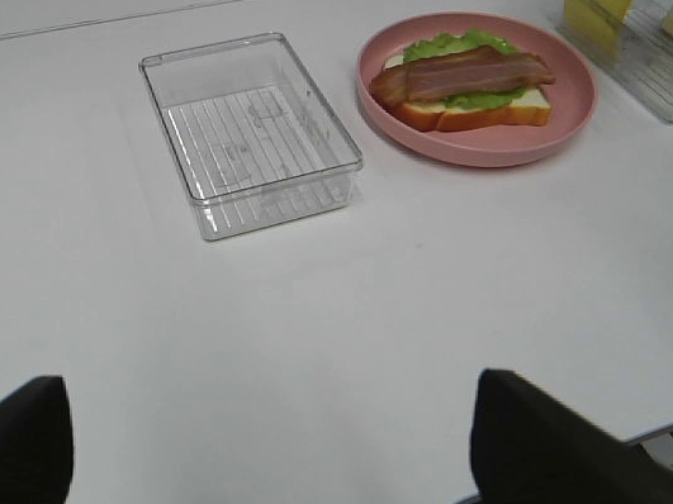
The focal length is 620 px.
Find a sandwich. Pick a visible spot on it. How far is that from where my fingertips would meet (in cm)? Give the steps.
Where the fingertips would meet: pixel (269, 416), depth: about 12.1 cm
Sandwich: pixel (465, 82), depth: about 54.4 cm
Ahead = object depth - fingertip depth = 54.4 - 12.1 = 42.3 cm
Right of the fingertips: about 16.9 cm
Down from the fingertips: about -17.8 cm
Straight-line distance = sqrt(ahead^2 + right^2 + down^2) = sqrt(42.3^2 + 16.9^2 + (-17.8)^2) = 48.9 cm
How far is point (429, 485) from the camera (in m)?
0.355
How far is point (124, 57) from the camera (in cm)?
63.1
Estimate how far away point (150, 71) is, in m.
0.550
